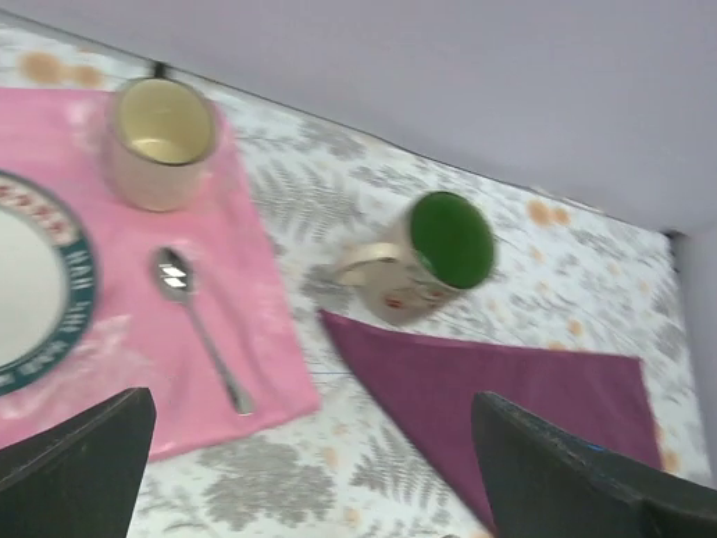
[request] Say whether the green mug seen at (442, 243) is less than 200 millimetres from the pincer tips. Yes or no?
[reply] No.
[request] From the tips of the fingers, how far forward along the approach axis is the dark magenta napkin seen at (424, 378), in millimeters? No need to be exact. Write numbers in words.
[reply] Two hundred fifty-seven millimetres.
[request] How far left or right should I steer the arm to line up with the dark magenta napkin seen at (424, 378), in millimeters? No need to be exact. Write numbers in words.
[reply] Right: one hundred fifteen millimetres.
